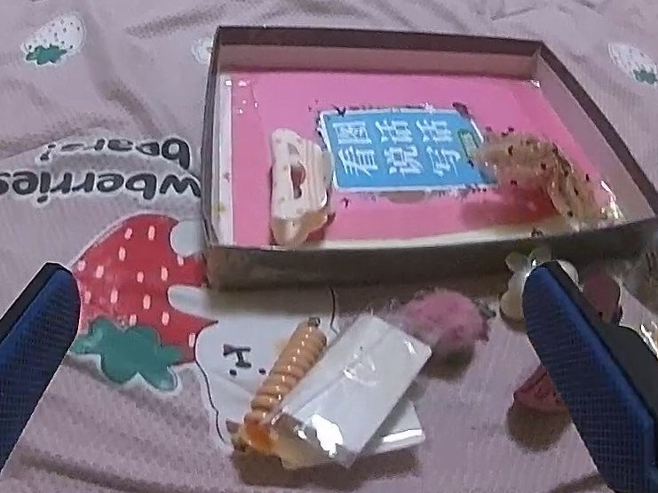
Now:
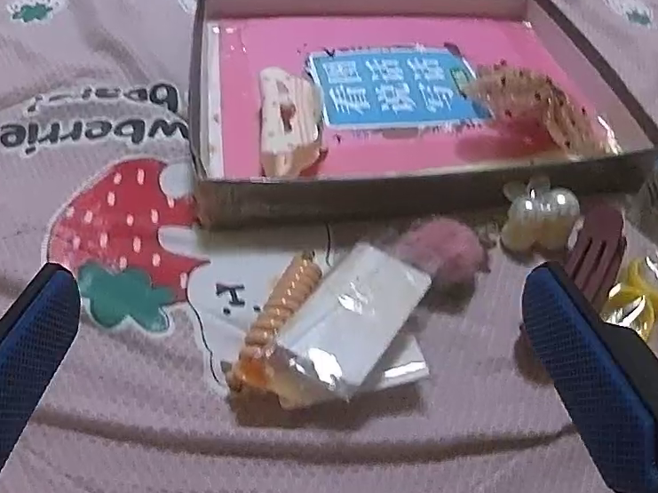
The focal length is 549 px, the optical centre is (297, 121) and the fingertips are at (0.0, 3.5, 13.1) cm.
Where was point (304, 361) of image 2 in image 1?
[307, 428]
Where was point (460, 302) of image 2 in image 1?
[458, 369]
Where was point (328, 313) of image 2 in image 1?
[331, 382]
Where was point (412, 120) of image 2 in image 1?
[419, 183]
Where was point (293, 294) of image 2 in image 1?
[298, 361]
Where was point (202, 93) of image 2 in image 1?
[213, 150]
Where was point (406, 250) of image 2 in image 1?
[408, 320]
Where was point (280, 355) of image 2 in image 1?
[284, 422]
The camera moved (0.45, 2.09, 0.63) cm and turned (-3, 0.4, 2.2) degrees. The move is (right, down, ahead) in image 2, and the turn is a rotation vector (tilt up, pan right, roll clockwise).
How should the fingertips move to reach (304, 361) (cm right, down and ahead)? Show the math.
In image 1: (307, 428)
Lens distortion: too large to triangulate
Estimated depth ≈ 19.6 cm
Right of the camera ≈ 0.3 cm
Down from the camera ≈ 9.2 cm
Offset = (right, down, depth) - fingertips = (0.3, 9.2, 19.6) - (0.0, 3.5, 13.1) = (0.3, 5.7, 6.5) cm
If I closed now, would that point be between the fingertips? no
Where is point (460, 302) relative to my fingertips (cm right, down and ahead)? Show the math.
In image 1: (458, 369)
Lens distortion: too large to triangulate
Estimated depth ≈ 25.6 cm
Right of the camera ≈ 8.2 cm
Down from the camera ≈ 9.1 cm
Offset = (right, down, depth) - fingertips = (8.2, 9.1, 25.6) - (0.0, 3.5, 13.1) = (8.2, 5.6, 12.5) cm
If I closed now, would that point be between the fingertips? no
